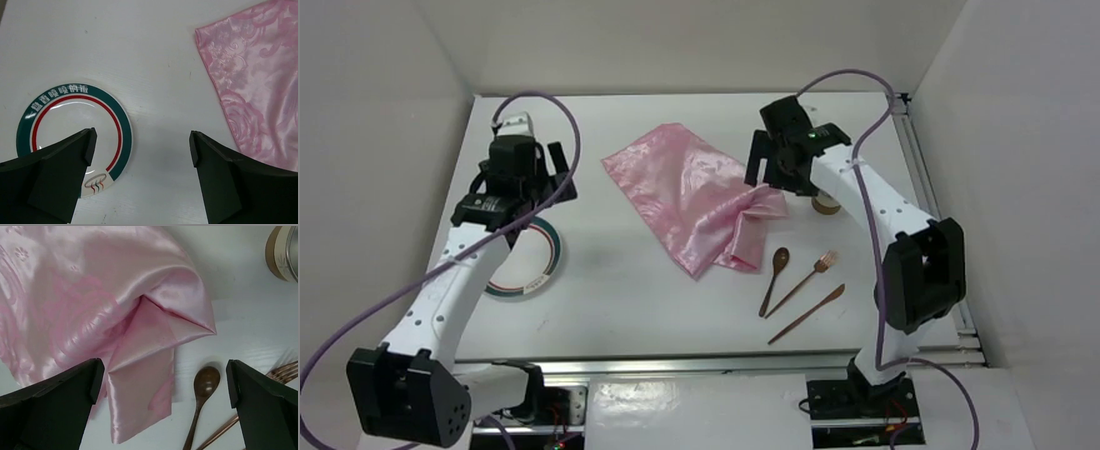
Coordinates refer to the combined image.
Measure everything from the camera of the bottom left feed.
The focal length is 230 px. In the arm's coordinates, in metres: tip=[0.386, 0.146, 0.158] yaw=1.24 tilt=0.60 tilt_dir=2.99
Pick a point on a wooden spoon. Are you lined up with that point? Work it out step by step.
Wooden spoon: pixel (199, 406)
Where the gripper would land, going straight down: (177, 332)
Error right in the image ~ 0.025 m
Error up in the image ~ -0.120 m
Image right, in the arm's axes = (cos(yaw), sin(yaw)) = (cos(1.24), sin(1.24)) = (0.325, 0.946)
Image up, in the arm's axes = (-sin(yaw), cos(yaw)) = (-0.946, 0.325)
Move = error right * image right + error up * image up = 0.025 * (0.325, 0.946) + (-0.120) * (-0.946, 0.325) = (0.122, -0.015) m
Target = tip + move = (0.386, 0.146) + (0.122, -0.015) = (0.508, 0.131) m
Distance to move = sqrt(0.122**2 + (-0.015)**2) = 0.123 m
Lined up (within 0.02 m)? 0.123 >= 0.02, so no
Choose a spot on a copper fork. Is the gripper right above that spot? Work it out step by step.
Copper fork: pixel (287, 370)
Where the gripper would land, going straight down: (177, 332)
Error right in the image ~ 0.134 m
Error up in the image ~ -0.063 m
Image right, in the arm's axes = (cos(yaw), sin(yaw)) = (cos(1.24), sin(1.24)) = (0.325, 0.946)
Image up, in the arm's axes = (-sin(yaw), cos(yaw)) = (-0.946, 0.325)
Move = error right * image right + error up * image up = 0.134 * (0.325, 0.946) + (-0.063) * (-0.946, 0.325) = (0.103, 0.106) m
Target = tip + move = (0.386, 0.146) + (0.103, 0.106) = (0.489, 0.252) m
Distance to move = sqrt(0.103**2 + 0.106**2) = 0.148 m
Lined up (within 0.02 m)? 0.148 >= 0.02, so no
